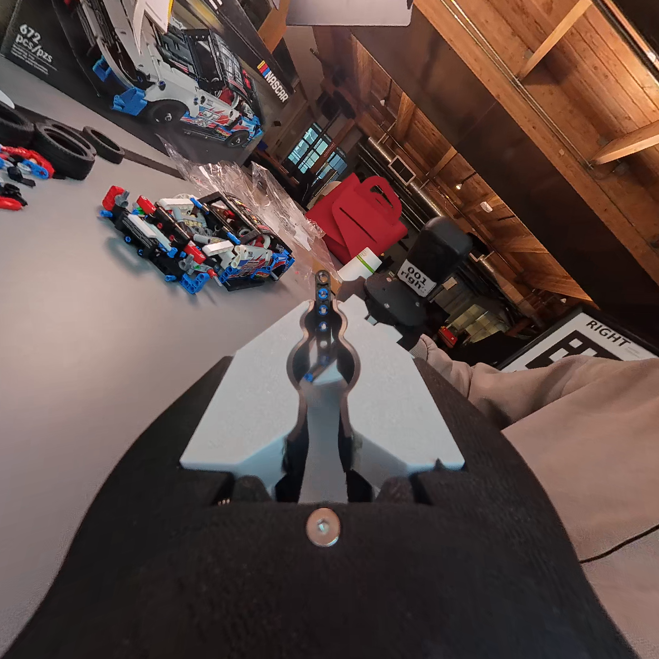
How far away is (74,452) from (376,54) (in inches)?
188.08

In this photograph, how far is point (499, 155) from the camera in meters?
3.543

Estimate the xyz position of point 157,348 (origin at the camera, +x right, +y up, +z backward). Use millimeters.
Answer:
(-117, -13, -195)

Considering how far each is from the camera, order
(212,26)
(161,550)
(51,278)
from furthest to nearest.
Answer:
(212,26) → (51,278) → (161,550)

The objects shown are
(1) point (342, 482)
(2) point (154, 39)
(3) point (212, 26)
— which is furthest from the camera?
(3) point (212, 26)

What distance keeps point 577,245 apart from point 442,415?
193.38 inches

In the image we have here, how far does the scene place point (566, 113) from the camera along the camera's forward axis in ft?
10.536

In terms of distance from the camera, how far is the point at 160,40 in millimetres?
414

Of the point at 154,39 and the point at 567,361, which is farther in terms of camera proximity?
the point at 154,39

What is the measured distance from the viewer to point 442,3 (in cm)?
307.4

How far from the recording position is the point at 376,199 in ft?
3.434

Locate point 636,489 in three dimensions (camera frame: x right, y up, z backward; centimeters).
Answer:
(22.6, -11.8, -21.6)

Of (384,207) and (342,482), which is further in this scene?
(384,207)

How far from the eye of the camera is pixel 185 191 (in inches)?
18.50

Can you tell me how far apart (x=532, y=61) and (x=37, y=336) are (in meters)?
4.325

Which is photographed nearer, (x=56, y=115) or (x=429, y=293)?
(x=429, y=293)

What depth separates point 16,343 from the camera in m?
0.134

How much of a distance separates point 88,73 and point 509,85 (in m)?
4.305

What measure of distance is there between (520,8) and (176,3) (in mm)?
4221

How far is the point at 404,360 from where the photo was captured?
95 millimetres

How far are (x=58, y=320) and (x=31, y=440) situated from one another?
7.3cm

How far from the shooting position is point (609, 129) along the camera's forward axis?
10.184ft

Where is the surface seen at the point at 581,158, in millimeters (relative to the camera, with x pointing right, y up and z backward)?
(2825, 1926, -3280)
